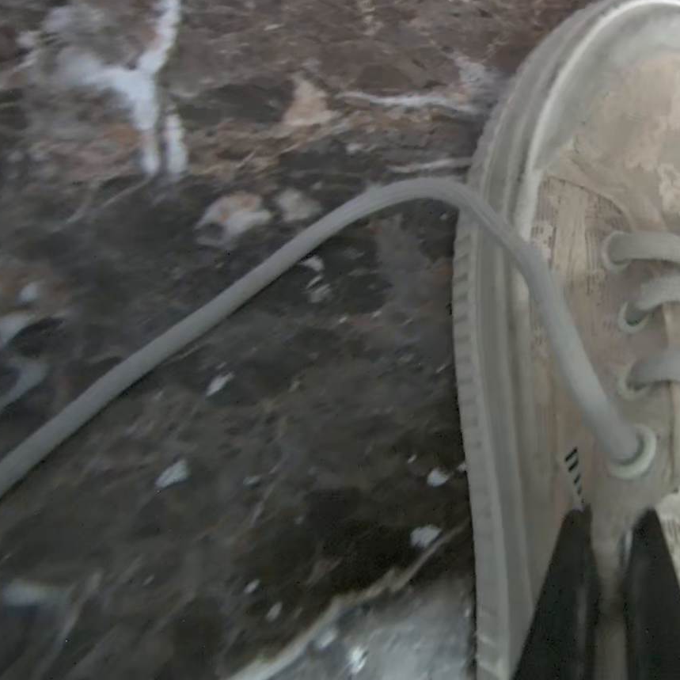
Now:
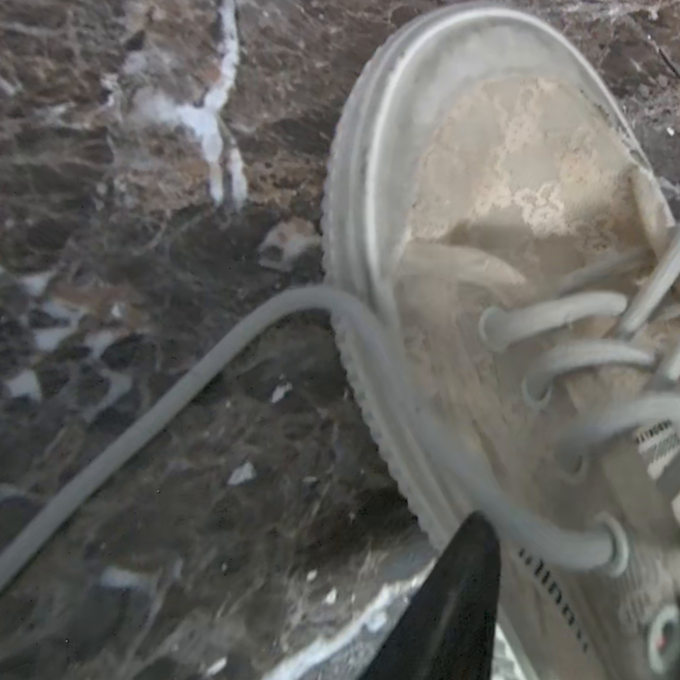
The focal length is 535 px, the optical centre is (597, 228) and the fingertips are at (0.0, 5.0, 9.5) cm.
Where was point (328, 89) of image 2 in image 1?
[279, 53]
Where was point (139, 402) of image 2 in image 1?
[55, 393]
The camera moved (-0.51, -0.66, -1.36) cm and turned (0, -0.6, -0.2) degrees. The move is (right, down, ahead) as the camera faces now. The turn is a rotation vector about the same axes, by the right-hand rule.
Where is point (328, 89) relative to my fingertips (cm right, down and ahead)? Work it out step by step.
In image 1: (279, 53)
Lens distortion: small
Corrected for the turn = (279, 53) rotated by (0, 0.6, 0.2) degrees = (287, 53)
Disparity in x = 287 - 328 = -41 px
Pixels from centre = 287 - 597 = -310 px
Depth = (focal length * move right - pixels from centre * move ahead) / disparity = (535 * (-0.51) - (-310) * (-1.36)) / (-41) = (-272.85 - 421.6) / (-41) = -694.45 / (-41) = 16.9 cm
Right of the camera ≈ -8.4 cm
Down from the camera ≈ -4.1 cm
Offset = (right, down, depth) - fingertips = (-8.4, -4.1, 16.9) - (0.0, 5.0, 9.5) = (-8.4, -9.1, 7.4) cm
Between the fingers? no
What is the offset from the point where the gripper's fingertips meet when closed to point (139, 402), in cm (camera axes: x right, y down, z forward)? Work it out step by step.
In image 1: (55, 393)
Lens distortion: small
Corrected for the turn = (55, 393) rotated by (0, 0.6, 0.2) degrees = (66, 389)
Disparity in x = 66 - 139 = -73 px
Pixels from centre = 66 - 597 = -531 px
Depth = (focal length * move right - pixels from centre * move ahead) / disparity = (535 * (-0.51) - (-531) * (-1.36)) / (-73) = (-272.85 - 722.16) / (-73) = -995.01 / (-73) = 13.6 cm
Right of the camera ≈ -11.7 cm
Down from the camera ≈ 4.2 cm
Offset = (right, down, depth) - fingertips = (-11.7, 4.2, 13.6) - (0.0, 5.0, 9.5) = (-11.7, -0.8, 4.1) cm
Between the fingers? no
